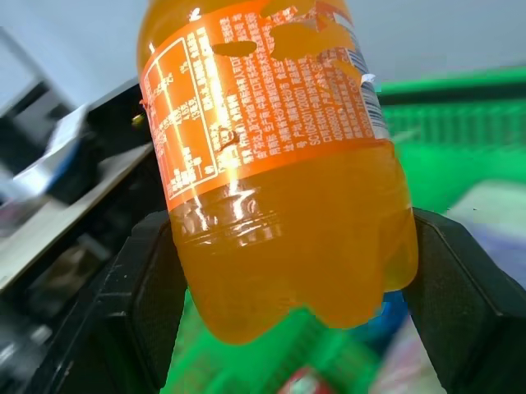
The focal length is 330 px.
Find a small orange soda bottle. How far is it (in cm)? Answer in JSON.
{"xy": [275, 163], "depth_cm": 6.7}
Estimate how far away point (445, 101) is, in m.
0.30
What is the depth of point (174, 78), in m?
0.07
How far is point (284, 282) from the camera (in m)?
0.07
